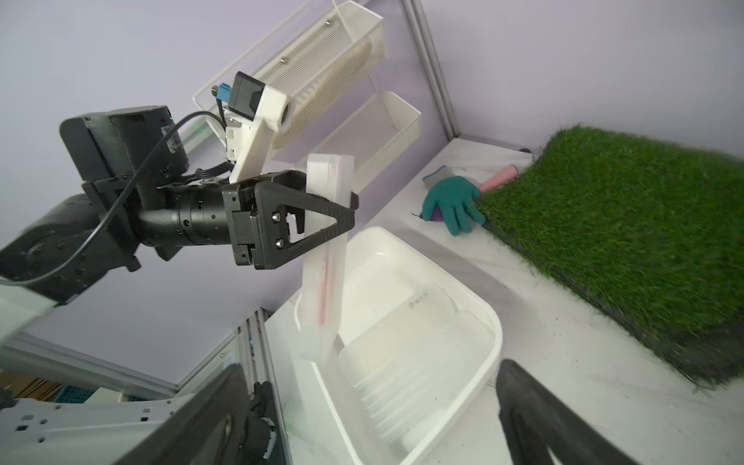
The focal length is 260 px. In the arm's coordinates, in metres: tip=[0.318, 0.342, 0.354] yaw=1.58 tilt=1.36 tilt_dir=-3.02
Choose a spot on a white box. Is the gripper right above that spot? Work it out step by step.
White box: pixel (495, 322)
Spot straight below the gripper: below the image
Offset right in the image ≈ 0.048 m
Offset up in the image ≈ 0.141 m
Image right, in the arm's axes = (cos(yaw), sin(yaw)) = (cos(1.58), sin(1.58)) = (-0.009, 1.000)
Image up, in the arm's axes = (-sin(yaw), cos(yaw)) = (-1.000, -0.009)
Move = offset right * image right + offset up * image up = 0.048 * (-0.009, 1.000) + 0.141 * (-1.000, -0.009) = (-0.141, 0.047) m
Target = tip + move = (0.318, 0.342) + (-0.141, 0.047) = (0.177, 0.389) m
Length of the move = sqrt((-0.141)^2 + 0.047^2) = 0.149 m
Lined up (within 0.02 m)? 0.149 >= 0.02, so no
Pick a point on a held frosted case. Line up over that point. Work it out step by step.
Held frosted case: pixel (325, 257)
Spot straight below the gripper: below the image
Offset right in the image ≈ -0.073 m
Offset up in the image ≈ 0.130 m
Image right, in the arm's axes = (cos(yaw), sin(yaw)) = (cos(1.58), sin(1.58)) = (-0.009, 1.000)
Image up, in the arm's axes = (-sin(yaw), cos(yaw)) = (-1.000, -0.009)
Move = offset right * image right + offset up * image up = -0.073 * (-0.009, 1.000) + 0.130 * (-1.000, -0.009) = (-0.129, -0.074) m
Target = tip + move = (0.318, 0.342) + (-0.129, -0.074) = (0.189, 0.268) m
Length of the move = sqrt((-0.129)^2 + (-0.074)^2) = 0.149 m
Lined up before the move (within 0.02 m)? 0.149 >= 0.02, so no
